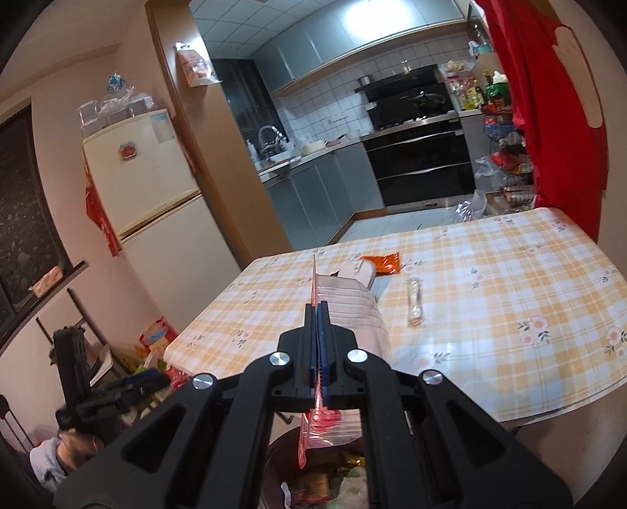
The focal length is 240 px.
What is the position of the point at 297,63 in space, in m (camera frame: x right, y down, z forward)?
(-0.177, -1.992, 1.991)

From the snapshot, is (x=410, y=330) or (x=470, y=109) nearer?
(x=410, y=330)

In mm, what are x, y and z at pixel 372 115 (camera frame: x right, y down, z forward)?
(604, -1419, 2188)

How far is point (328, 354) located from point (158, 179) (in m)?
1.127

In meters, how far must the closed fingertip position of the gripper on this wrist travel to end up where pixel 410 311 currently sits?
0.355

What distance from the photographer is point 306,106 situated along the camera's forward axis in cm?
257.3

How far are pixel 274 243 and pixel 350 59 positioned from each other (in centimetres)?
204.5

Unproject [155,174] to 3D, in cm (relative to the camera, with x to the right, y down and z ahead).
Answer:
(-71.1, -34.3, 87.3)

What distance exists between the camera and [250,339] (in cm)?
54.3

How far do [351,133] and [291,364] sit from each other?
2.672 metres

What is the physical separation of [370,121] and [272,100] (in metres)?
1.245

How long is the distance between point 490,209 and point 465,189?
0.654 metres

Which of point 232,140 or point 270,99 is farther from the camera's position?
point 270,99

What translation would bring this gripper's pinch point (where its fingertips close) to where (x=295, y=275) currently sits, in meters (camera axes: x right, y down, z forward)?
(-0.061, 0.042, 0.632)

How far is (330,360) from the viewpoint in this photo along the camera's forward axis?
0.265ft

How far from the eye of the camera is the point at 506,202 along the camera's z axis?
112.2 cm

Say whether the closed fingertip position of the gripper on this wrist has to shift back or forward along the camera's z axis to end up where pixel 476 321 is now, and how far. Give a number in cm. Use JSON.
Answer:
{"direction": "forward", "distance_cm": 20.2}

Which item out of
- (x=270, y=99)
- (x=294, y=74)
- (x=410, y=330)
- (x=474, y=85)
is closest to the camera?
(x=410, y=330)

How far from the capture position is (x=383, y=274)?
0.578 m

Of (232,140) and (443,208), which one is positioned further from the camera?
(443,208)

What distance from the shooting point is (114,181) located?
0.721 m

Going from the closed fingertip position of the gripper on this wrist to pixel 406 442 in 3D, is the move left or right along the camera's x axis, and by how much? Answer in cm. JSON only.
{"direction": "right", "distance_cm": 2.1}

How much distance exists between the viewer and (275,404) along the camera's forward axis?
66 mm

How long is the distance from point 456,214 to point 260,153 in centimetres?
175.5

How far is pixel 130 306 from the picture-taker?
1.189 m

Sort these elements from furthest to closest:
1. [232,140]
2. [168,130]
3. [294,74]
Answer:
[294,74], [232,140], [168,130]

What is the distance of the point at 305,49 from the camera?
1.848 meters
